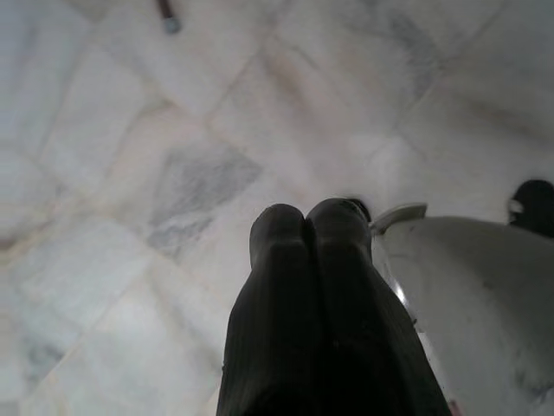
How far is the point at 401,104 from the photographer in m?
0.589

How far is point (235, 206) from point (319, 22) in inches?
13.63

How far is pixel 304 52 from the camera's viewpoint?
1.969 ft

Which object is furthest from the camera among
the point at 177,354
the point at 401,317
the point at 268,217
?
the point at 177,354

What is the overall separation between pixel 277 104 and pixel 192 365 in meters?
0.512

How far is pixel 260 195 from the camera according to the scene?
0.631 m

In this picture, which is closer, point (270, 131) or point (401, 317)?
point (401, 317)

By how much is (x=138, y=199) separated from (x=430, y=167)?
52.3 cm

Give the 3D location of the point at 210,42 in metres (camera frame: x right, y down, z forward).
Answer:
(-0.119, -0.289, 0.615)

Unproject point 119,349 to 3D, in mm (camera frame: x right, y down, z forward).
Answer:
(-315, 280, 694)

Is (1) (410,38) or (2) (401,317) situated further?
(1) (410,38)

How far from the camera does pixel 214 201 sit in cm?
64.3

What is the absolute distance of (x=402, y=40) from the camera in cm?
58.1

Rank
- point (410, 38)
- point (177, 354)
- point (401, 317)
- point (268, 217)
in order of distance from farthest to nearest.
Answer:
point (177, 354), point (410, 38), point (268, 217), point (401, 317)

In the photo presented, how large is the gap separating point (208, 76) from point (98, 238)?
1.213 ft

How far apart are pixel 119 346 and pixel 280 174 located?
46.4 cm

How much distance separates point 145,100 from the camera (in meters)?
0.638

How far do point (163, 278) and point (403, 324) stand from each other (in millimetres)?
662

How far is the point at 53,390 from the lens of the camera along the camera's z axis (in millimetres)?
722

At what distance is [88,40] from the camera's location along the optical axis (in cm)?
65.2

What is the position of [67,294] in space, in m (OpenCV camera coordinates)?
(-0.419, 0.171, 0.697)

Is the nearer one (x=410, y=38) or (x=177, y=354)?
(x=410, y=38)

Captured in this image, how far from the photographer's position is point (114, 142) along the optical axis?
654mm
